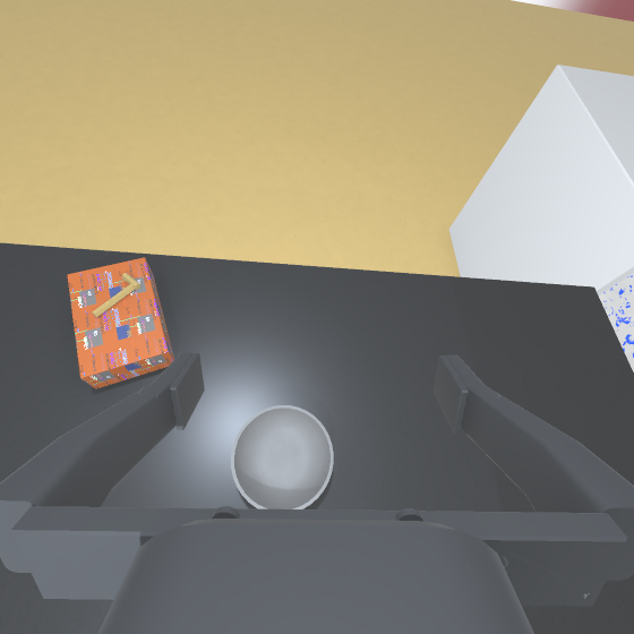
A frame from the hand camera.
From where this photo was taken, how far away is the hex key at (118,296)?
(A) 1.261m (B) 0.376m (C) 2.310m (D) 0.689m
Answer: B
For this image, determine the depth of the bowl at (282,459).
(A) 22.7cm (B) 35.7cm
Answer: B
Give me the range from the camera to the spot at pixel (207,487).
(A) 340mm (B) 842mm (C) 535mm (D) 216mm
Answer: A
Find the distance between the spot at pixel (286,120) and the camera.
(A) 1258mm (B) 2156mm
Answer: B
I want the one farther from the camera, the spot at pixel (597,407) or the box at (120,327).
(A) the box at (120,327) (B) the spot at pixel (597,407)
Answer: B
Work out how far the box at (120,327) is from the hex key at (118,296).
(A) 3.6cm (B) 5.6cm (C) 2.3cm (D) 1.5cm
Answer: A
